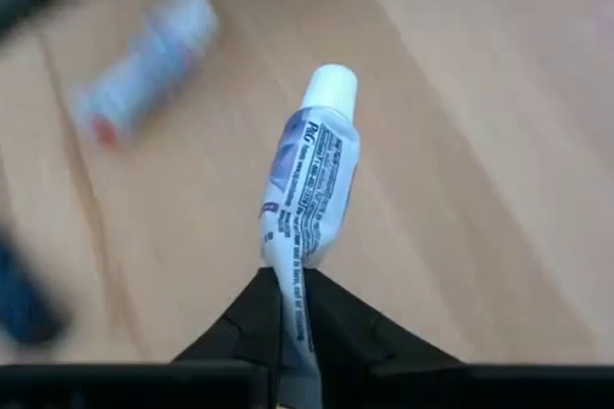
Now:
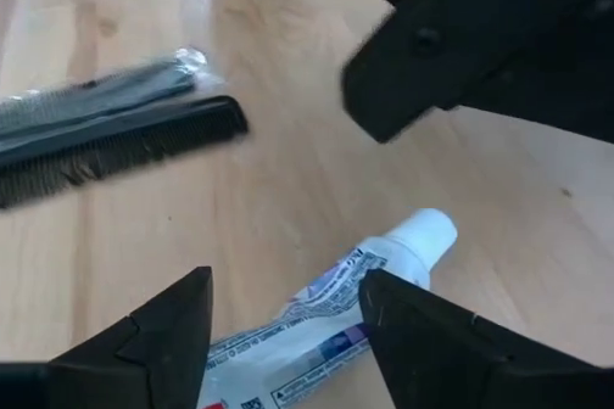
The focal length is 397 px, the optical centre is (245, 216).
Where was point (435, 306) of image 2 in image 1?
on the gripper
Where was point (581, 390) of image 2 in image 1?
on the gripper
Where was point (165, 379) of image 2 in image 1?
on the gripper
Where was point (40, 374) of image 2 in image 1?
on the gripper
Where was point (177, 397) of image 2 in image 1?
on the gripper
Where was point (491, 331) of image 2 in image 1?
on the gripper
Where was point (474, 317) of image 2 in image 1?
on the gripper
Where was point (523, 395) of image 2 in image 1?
on the gripper
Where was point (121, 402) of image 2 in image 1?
on the gripper
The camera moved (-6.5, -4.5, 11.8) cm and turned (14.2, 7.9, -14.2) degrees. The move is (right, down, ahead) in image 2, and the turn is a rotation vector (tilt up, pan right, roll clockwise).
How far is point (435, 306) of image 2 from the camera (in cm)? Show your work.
Same point in image 1: it moves with the camera, so can't triangulate
Estimated depth ≈ 7.9 cm
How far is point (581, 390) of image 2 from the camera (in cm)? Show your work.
Same point in image 1: it moves with the camera, so can't triangulate
Estimated depth ≈ 4.4 cm
